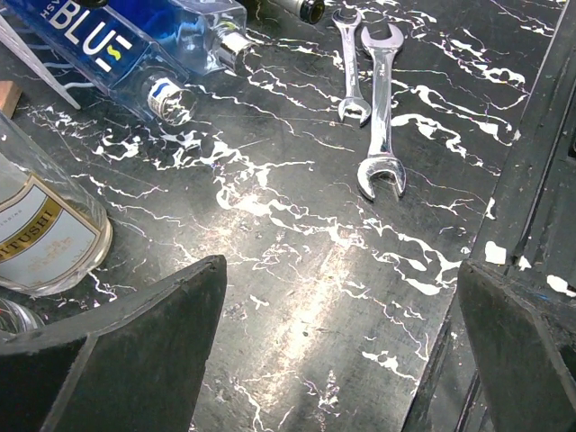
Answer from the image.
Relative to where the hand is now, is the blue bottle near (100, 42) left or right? Left, I think.
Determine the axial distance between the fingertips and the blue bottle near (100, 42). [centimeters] Close to 24 centimeters.
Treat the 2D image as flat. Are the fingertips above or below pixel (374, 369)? The fingertips appear above pixel (374, 369) in the 2D image.
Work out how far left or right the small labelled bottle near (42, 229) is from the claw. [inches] About 7 inches to the left.
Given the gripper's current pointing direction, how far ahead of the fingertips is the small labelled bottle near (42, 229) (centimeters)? I'd say 7 centimeters.
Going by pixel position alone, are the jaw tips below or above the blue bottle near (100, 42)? The jaw tips appear below the blue bottle near (100, 42) in the picture.
